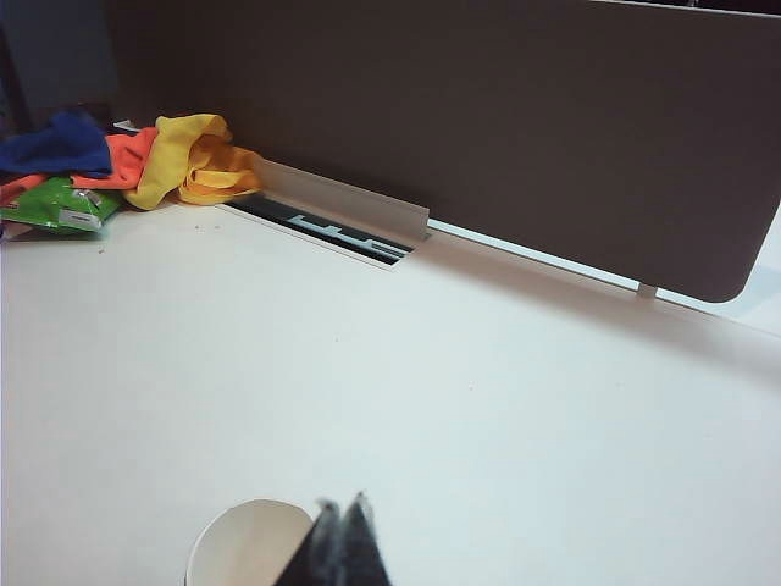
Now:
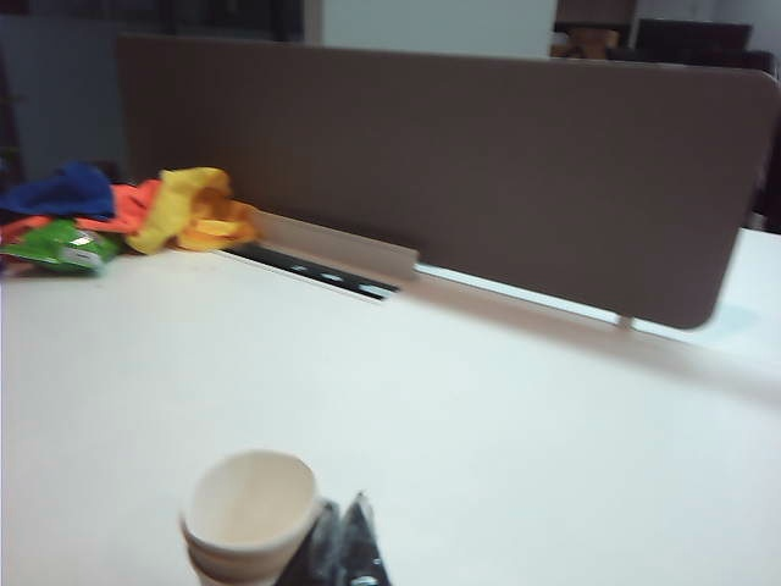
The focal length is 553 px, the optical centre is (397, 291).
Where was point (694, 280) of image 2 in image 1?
[727, 251]
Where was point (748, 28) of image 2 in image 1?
out of view
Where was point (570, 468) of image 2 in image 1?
[586, 468]
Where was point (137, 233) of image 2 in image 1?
[135, 189]
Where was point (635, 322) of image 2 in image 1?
[658, 291]
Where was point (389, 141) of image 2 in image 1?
[400, 88]
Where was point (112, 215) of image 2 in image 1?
[108, 171]
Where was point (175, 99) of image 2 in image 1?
[167, 34]
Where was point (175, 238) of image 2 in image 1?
[176, 192]
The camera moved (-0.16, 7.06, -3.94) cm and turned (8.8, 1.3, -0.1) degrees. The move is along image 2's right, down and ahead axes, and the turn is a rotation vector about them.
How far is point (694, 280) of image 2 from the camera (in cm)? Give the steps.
Same point in image 1: (727, 251)
Lens distortion: small
Corrected for the turn = (727, 251) rotated by (-8.8, -1.3, 0.1) degrees = (710, 337)
Disparity in y = 337 - 280 = 57 px
Pixels from centre = 337 - 291 = 46 px
Depth = (focal length × move down - pixels from centre × move ahead) / disparity = (553 × 7.06 - 46 × (-3.94)) / 57 = (3904.18 - (-181.24)) / 57 = 4085.42 / 57 = 71.7 cm
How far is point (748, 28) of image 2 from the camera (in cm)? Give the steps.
Same point in image 1: out of view, so can't triangulate
Depth ≈ 348.1 cm
